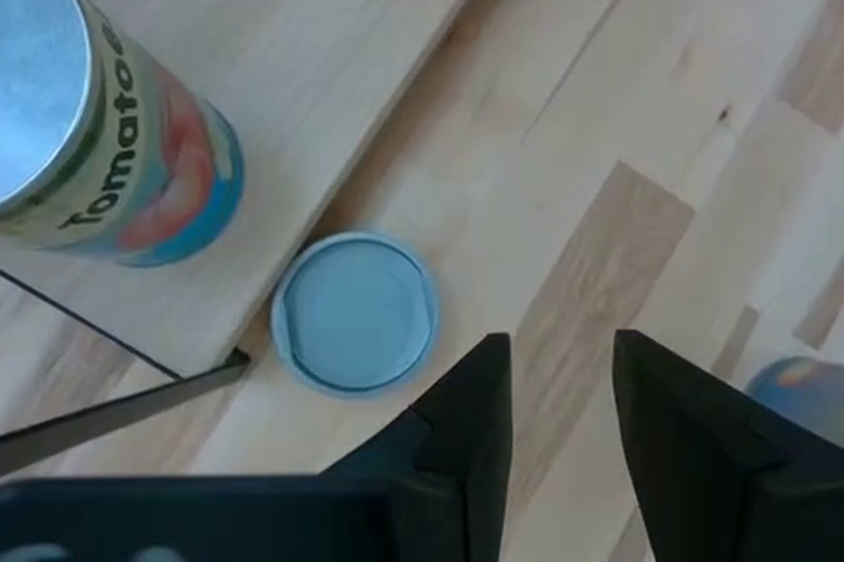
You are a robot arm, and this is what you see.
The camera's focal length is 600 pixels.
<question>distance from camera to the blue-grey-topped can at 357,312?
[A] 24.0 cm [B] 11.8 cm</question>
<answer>A</answer>
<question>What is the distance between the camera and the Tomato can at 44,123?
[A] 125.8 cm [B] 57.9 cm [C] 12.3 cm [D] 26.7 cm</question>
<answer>C</answer>
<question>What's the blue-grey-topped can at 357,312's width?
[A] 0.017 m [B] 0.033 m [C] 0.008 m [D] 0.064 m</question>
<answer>D</answer>
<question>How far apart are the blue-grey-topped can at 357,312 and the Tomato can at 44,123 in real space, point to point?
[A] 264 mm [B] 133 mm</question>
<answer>B</answer>
